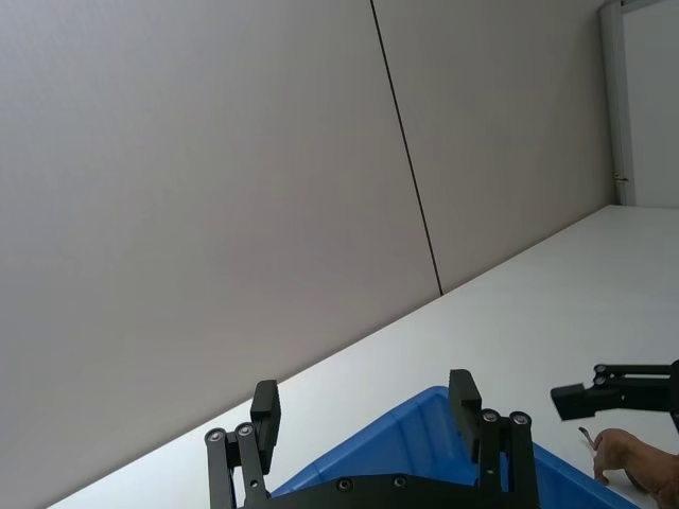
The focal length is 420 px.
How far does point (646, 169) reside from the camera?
73.5 cm

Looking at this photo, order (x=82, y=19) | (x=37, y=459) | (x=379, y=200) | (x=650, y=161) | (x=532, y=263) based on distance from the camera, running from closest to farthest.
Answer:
(x=82, y=19)
(x=37, y=459)
(x=379, y=200)
(x=532, y=263)
(x=650, y=161)

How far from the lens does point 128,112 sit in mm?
426

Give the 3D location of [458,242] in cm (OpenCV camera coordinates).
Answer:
(18.4, -0.9, 65.3)

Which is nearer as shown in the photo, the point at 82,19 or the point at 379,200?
the point at 82,19

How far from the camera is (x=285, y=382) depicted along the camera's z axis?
0.534 m

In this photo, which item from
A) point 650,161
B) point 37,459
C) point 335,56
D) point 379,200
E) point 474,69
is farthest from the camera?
point 650,161

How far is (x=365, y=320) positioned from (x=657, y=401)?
406 mm

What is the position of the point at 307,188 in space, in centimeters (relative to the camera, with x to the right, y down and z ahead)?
(-4.3, -7.5, 52.7)

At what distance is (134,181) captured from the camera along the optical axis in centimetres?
43.6

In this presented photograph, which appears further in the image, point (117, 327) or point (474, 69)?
point (474, 69)

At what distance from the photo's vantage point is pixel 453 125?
2.018 ft

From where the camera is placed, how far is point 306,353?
1.830 feet

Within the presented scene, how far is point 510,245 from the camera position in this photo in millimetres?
708

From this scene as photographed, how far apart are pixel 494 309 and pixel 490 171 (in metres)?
0.224

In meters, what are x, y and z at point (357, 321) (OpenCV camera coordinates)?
(0.022, 0.103, 0.588)

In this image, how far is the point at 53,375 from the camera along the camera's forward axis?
42.2 centimetres

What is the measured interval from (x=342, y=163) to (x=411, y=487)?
0.461m

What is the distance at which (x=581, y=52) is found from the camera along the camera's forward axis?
71.0 cm

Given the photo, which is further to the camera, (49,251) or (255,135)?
(255,135)

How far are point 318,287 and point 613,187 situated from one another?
0.639 metres

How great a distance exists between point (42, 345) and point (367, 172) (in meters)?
0.416

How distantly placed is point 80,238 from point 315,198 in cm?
26.4
